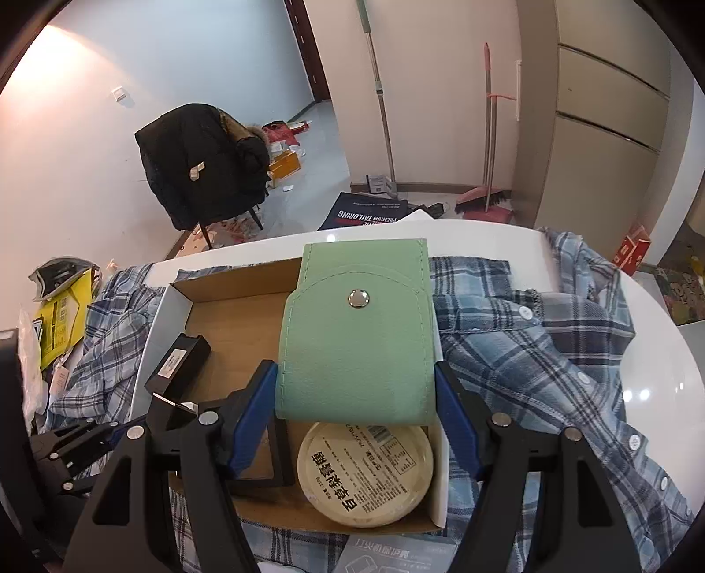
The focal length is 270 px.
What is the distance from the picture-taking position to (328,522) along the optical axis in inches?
5.08

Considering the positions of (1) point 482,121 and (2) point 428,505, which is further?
(1) point 482,121

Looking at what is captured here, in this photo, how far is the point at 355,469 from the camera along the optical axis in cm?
11.2

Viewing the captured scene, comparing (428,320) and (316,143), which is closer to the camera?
(428,320)

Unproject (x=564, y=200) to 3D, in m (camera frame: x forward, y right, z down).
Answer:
(0.751, 0.814, -0.361)

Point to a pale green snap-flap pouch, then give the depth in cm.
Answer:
[357,335], 11.9 cm

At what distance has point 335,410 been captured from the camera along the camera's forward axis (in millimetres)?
107

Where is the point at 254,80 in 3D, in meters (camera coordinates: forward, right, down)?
(2.069, -1.030, -2.276)

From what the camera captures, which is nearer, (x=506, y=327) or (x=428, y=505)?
(x=428, y=505)

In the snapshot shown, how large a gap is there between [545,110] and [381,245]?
1.036 metres

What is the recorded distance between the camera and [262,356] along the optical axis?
209 millimetres

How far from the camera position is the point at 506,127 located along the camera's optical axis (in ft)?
3.204

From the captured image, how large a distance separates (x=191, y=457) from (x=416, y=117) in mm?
1413

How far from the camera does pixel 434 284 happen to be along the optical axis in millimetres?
218

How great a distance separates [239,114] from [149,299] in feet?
8.576

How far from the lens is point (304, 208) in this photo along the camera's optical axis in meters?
1.627

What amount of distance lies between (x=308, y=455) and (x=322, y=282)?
8.9cm

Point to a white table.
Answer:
[660,352]

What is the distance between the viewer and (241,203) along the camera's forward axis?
1.225 metres
